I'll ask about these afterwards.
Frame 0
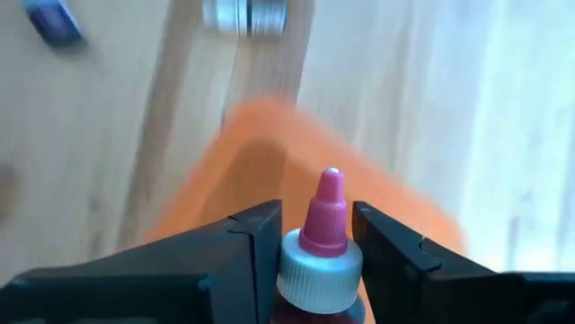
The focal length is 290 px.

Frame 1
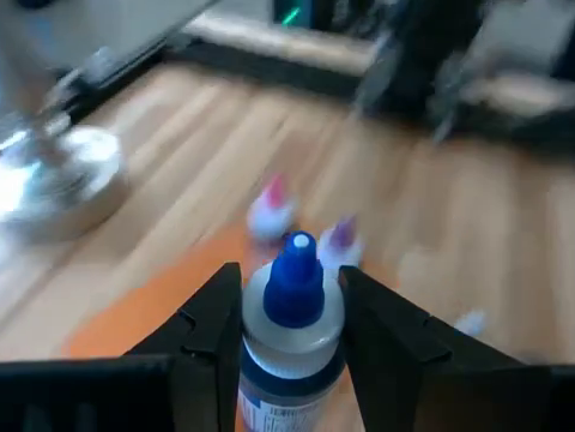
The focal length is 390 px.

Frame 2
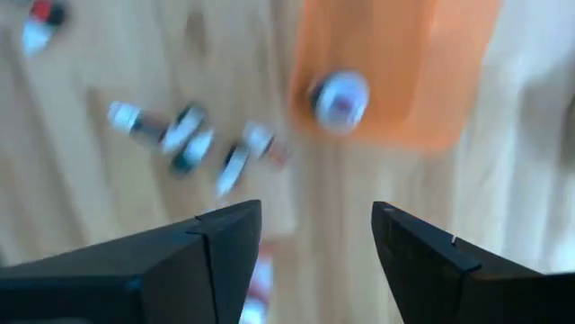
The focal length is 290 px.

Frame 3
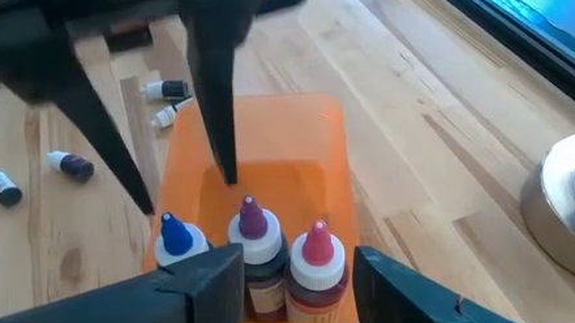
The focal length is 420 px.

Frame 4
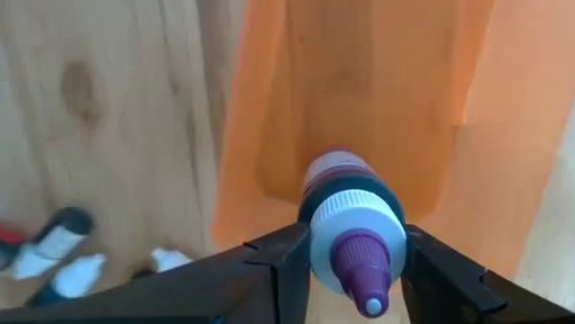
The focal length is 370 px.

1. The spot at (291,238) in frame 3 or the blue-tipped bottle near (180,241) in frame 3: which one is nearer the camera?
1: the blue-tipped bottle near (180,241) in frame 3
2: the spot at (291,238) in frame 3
1
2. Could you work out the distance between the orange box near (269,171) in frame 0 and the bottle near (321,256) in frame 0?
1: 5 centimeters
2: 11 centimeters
2
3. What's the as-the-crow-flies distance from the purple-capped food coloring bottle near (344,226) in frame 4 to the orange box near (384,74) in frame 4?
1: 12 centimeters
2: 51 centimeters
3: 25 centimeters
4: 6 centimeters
1
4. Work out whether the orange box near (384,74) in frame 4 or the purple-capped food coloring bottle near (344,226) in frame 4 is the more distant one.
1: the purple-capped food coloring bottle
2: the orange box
2
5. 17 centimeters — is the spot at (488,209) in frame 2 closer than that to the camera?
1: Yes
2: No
2
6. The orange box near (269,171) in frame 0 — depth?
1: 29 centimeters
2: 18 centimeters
2
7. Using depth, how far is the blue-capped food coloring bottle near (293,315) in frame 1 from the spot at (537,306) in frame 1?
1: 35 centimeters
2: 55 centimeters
1
